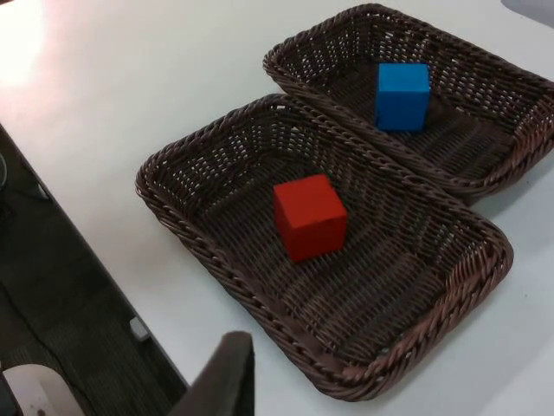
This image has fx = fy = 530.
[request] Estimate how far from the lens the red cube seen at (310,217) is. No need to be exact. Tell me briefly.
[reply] The depth is 43 centimeters.
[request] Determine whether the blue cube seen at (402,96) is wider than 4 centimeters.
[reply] Yes.
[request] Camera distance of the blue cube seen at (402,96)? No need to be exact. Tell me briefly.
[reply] Looks like 53 centimeters.
